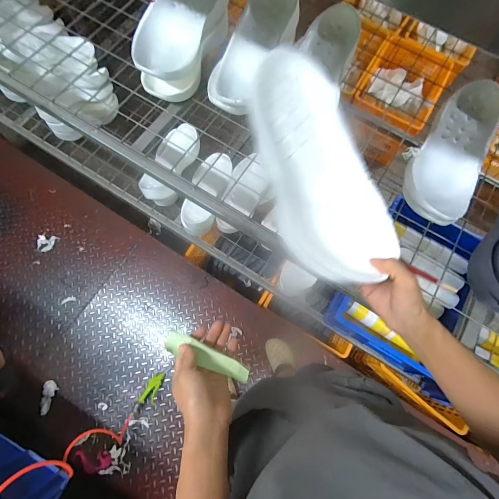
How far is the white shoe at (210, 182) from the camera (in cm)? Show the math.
Opposite edges: (222, 153), (191, 235)
Actual size across the line of sight ≈ 30.4 cm
Apparent size = √((222 - 191)² + (235 - 153)²) = 88 px
Focal length ≈ 290 px
Distance = focal length · actual size / apparent size = 290 · 30.4 / 88 = 100.2 cm
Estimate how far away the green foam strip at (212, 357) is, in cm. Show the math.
Opposite edges: (165, 338), (248, 376)
Actual size across the line of sight ≈ 12.9 cm
Apparent size = √((248 - 165)² + (376 - 338)²) = 91 px
Distance = focal length · actual size / apparent size = 290 · 12.9 / 91 = 41.1 cm
